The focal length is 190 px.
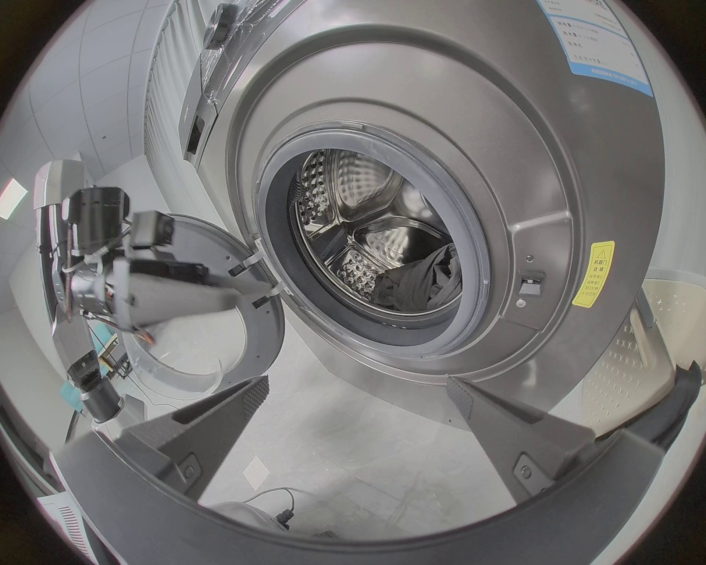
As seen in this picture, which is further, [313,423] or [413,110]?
[313,423]

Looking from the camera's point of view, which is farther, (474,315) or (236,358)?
(236,358)

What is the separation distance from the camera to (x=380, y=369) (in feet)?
1.251

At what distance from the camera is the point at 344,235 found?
57.0 cm

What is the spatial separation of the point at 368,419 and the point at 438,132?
642 mm

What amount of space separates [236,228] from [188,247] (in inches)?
4.05

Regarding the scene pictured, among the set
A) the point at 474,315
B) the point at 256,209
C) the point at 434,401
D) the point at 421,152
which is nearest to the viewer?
the point at 421,152

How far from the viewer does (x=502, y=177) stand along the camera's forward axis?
0.095m

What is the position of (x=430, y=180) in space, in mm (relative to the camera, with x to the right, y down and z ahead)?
(52, -70, 118)

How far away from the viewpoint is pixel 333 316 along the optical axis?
1.230ft

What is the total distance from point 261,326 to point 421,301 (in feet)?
1.146

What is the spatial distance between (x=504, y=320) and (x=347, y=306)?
0.966 ft

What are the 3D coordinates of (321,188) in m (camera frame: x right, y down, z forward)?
(-0.092, -0.260, 0.498)

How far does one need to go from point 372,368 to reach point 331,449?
31.4 centimetres

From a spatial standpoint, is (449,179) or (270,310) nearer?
(449,179)

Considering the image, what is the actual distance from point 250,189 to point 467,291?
31.9 cm

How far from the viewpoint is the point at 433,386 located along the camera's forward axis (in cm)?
30.6

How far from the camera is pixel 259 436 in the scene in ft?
1.727

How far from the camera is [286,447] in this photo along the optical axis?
18.77 inches

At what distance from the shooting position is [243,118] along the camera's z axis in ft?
0.538

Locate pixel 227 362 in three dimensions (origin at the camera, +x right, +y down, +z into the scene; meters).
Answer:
(-0.315, 0.198, 0.400)

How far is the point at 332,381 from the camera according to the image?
653mm

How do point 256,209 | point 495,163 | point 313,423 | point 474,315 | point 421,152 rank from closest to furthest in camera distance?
point 495,163, point 421,152, point 474,315, point 256,209, point 313,423
